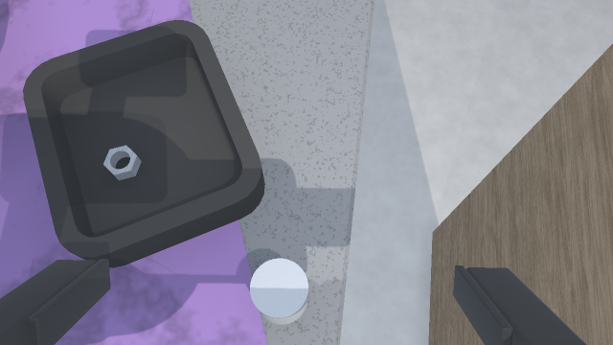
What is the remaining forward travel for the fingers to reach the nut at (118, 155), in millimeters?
78 mm.
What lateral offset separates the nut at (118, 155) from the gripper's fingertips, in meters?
Left by 0.079 m.
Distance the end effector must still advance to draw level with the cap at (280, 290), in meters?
0.029 m.
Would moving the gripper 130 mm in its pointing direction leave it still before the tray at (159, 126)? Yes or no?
No.
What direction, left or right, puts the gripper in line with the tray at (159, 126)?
Left.
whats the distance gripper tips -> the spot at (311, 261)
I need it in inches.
2.6 in.
